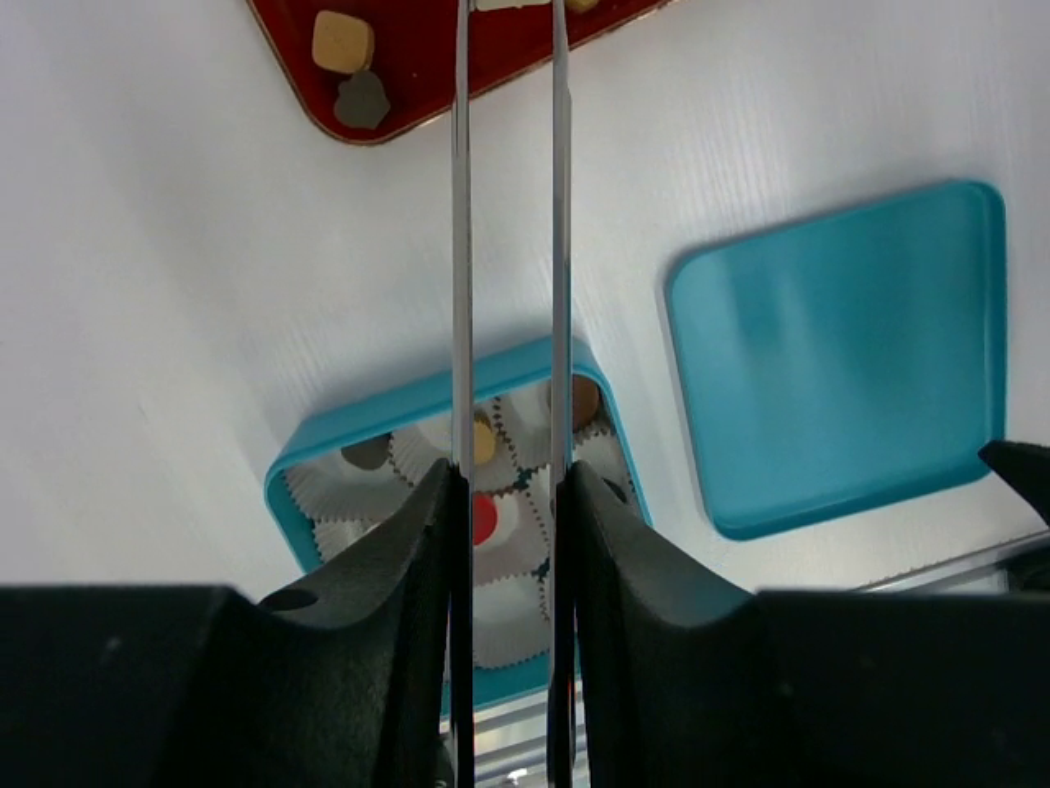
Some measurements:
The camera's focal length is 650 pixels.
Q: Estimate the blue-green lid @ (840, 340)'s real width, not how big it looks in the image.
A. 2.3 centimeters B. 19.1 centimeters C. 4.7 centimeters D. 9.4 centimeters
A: B
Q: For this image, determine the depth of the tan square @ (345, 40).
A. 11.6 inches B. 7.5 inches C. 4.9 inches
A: A
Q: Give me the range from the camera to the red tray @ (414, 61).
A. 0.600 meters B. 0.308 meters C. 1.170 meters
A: B
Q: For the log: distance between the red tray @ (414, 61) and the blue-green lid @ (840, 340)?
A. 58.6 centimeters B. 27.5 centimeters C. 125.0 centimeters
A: B
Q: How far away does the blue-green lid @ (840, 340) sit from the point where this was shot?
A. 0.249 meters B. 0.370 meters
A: B
